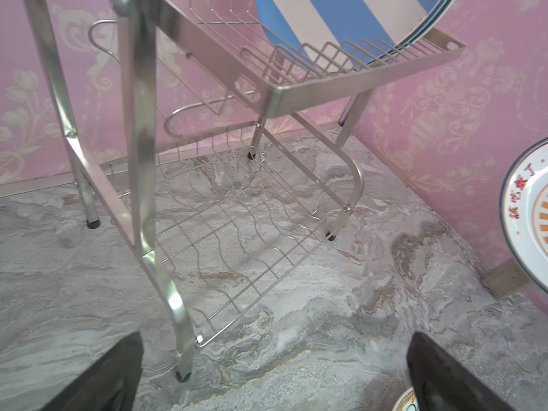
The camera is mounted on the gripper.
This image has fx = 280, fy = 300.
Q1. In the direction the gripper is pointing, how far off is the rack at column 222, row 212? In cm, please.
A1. 35

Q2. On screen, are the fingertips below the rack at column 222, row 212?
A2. yes

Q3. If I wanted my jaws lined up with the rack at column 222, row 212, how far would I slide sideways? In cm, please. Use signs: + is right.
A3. -9

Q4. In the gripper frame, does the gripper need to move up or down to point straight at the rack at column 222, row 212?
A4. down

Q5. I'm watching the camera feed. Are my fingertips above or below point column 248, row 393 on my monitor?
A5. above

